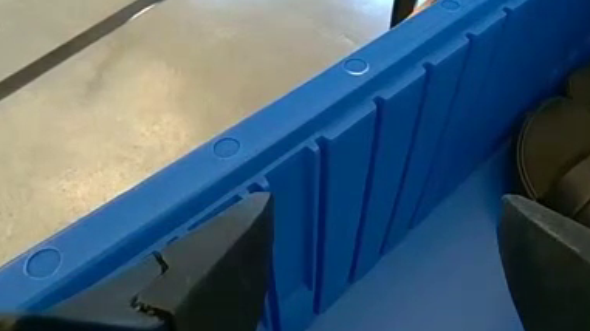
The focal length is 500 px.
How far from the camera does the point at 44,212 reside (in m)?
1.40

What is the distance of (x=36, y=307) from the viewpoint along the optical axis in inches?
4.76

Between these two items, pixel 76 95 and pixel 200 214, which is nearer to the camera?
pixel 200 214

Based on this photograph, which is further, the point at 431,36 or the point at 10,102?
the point at 10,102

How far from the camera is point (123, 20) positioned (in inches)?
73.75

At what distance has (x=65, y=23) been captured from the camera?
1.86 meters

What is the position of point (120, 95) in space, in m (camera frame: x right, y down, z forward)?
(-0.555, -0.228, 1.647)

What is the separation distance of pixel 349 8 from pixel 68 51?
3.358 feet

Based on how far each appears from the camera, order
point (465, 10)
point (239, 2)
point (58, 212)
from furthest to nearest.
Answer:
point (239, 2) > point (58, 212) > point (465, 10)

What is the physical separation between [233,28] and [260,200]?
183.4 cm

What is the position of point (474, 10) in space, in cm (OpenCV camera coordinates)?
(7.2, -6.3, 19.2)

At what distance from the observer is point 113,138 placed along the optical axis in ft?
5.06

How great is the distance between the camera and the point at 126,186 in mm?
1441

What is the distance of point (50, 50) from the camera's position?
177.8 centimetres

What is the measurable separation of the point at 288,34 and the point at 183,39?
0.38 metres

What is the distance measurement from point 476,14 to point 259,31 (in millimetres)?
1716

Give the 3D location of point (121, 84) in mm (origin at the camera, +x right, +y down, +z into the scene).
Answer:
(-561, -268, 1675)

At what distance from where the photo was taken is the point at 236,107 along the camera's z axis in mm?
1615

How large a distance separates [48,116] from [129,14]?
0.53 m

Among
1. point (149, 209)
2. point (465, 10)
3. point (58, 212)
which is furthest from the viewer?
point (58, 212)

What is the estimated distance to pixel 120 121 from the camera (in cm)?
158.4

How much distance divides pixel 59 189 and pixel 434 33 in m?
1.44

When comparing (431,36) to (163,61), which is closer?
(431,36)
